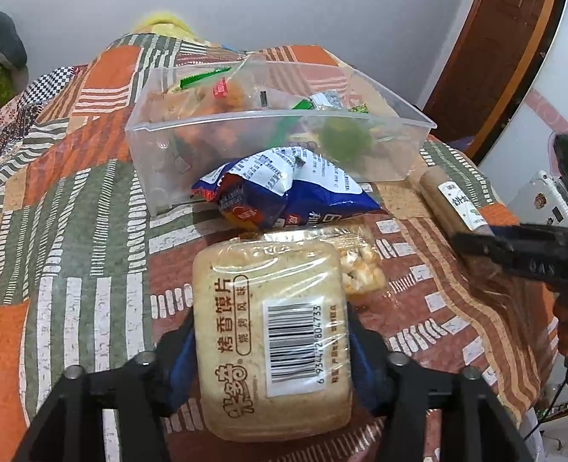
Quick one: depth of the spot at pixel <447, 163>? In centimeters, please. 30.2
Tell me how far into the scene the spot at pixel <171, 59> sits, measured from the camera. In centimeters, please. 45.9
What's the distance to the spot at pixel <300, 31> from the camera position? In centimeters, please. 127.6
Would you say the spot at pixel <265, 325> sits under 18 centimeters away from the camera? yes
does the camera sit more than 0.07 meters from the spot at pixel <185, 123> yes
